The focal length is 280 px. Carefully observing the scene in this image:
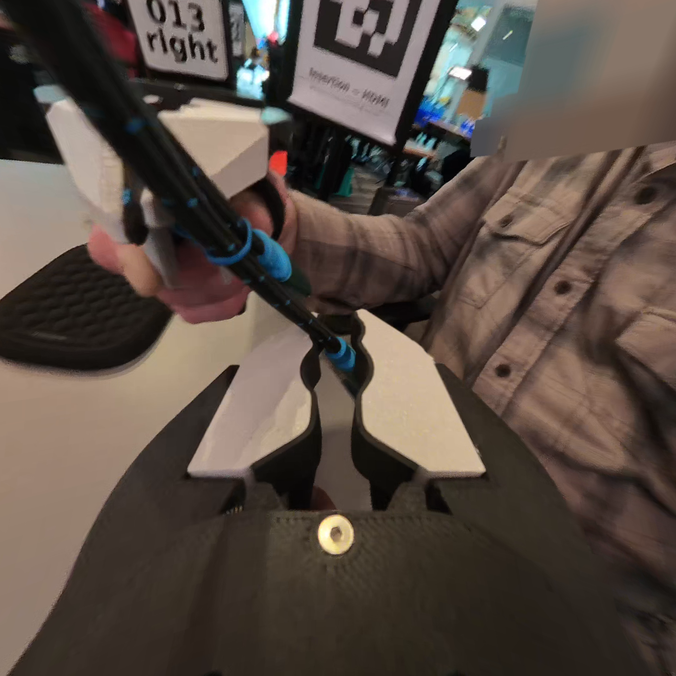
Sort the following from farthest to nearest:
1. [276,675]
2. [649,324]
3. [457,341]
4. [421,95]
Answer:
[421,95], [457,341], [649,324], [276,675]

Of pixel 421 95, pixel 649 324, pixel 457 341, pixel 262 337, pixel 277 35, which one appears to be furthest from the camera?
pixel 277 35

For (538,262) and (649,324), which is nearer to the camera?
(649,324)

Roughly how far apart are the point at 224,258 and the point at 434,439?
65mm

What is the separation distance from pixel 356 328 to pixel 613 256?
264 mm

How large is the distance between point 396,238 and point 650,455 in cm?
30.4

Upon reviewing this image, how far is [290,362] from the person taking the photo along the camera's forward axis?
94 mm

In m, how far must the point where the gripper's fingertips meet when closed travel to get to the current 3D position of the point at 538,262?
0.233

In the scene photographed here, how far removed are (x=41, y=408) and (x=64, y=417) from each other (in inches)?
0.72

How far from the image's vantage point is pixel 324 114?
501 millimetres

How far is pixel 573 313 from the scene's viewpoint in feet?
0.851

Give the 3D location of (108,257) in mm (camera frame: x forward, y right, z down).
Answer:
(122, -99, -35)

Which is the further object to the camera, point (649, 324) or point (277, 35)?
point (277, 35)

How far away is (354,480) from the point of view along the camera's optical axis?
255 mm

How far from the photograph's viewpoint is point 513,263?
287mm

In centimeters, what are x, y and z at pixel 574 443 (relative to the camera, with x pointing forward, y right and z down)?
(23.2, 19.3, 8.6)

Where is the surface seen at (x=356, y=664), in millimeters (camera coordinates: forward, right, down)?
(37, 2, 42)

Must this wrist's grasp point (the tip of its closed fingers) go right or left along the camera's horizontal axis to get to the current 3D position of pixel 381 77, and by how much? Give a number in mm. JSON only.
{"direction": "right", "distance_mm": 68}

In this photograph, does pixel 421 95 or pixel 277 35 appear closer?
pixel 421 95

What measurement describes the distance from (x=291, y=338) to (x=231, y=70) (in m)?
0.158

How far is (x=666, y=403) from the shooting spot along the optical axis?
207 millimetres

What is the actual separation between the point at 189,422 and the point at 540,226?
1.100 ft

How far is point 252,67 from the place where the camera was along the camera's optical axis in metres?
3.364

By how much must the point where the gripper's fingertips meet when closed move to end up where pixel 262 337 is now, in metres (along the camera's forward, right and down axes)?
(0.199, -0.092, 0.010)

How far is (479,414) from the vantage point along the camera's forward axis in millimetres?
76

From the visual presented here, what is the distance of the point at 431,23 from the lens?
393mm

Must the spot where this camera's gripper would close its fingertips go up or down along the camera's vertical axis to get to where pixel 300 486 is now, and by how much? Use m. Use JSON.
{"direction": "down", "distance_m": 0.133}
